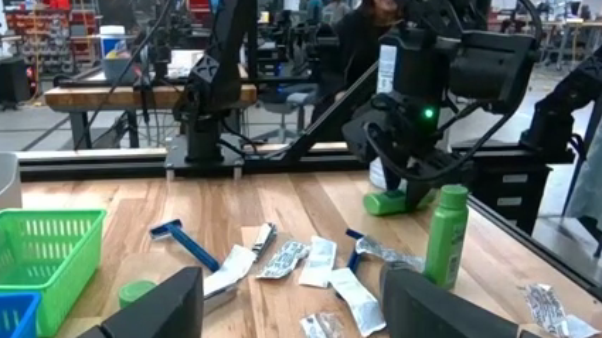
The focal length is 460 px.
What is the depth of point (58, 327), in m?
0.38
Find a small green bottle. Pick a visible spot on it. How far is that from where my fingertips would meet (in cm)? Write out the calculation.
Where the fingertips would meet: pixel (299, 298), depth ≈ 11.0 cm
Small green bottle: pixel (449, 215), depth ≈ 40.0 cm
Ahead = object depth - fingertip depth = 40.0 - 11.0 = 29.0 cm
Right of the fingertips ≈ 15.8 cm
Down from the fingertips ≈ -2.1 cm
Distance = √(ahead² + right² + down²) = √(29.0² + 15.8² + (-2.1)²) = 33.1 cm
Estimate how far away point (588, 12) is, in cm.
378.9
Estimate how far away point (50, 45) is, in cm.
430.9
